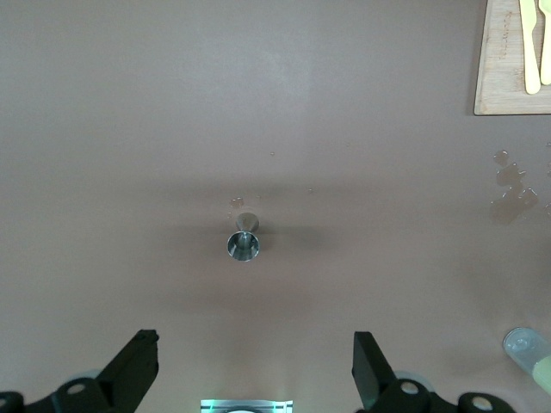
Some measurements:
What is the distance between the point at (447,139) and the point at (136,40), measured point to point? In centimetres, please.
53.5
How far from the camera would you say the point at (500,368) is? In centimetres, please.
71.7
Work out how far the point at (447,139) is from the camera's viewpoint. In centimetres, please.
57.3
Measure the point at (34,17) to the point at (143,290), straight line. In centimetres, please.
47.6
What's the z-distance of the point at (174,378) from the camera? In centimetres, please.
69.5
